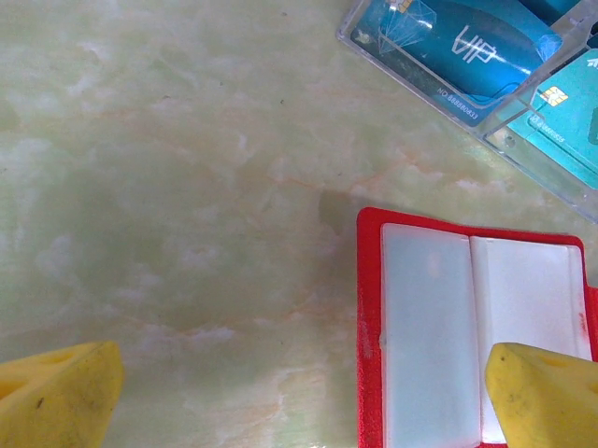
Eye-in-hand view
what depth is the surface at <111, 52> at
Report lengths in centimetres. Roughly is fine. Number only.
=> 15
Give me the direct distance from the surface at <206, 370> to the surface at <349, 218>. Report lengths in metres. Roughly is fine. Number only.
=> 0.09
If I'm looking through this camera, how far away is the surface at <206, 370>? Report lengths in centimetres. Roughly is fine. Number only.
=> 14
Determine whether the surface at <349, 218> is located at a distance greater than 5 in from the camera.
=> yes
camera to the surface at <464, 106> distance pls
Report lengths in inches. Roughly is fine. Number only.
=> 8
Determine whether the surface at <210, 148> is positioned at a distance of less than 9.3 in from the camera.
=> yes
